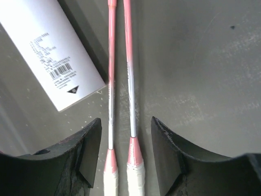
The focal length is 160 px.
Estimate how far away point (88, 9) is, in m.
0.19
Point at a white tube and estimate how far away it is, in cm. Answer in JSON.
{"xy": [49, 49], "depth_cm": 16.1}
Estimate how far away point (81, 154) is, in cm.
8.3
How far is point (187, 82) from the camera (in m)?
0.17
